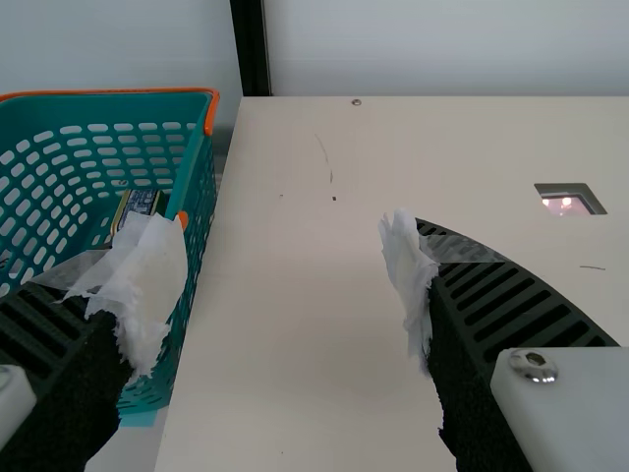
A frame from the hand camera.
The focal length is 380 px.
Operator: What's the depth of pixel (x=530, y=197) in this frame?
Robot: about 42.2 centimetres
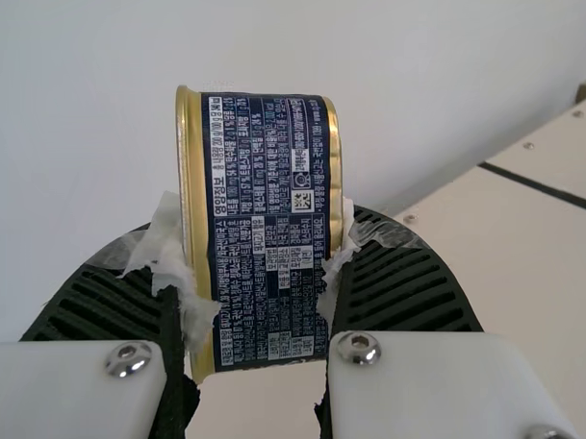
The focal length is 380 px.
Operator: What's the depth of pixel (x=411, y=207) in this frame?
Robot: about 46.2 centimetres
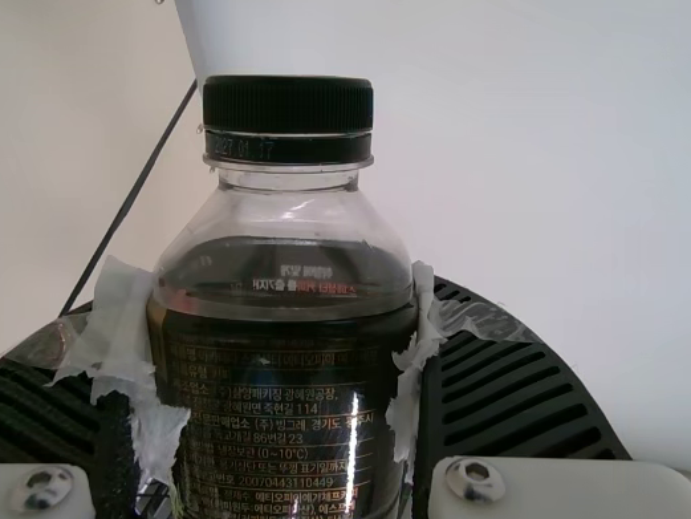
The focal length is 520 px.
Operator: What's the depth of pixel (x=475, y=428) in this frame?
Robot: about 8.2 centimetres
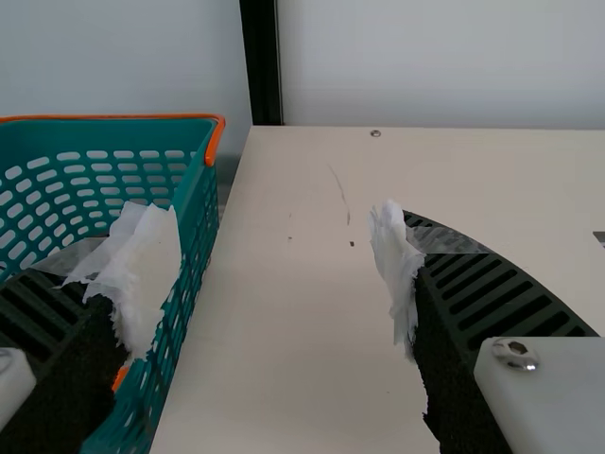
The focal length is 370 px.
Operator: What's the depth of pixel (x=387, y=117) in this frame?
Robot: about 54.0 centimetres
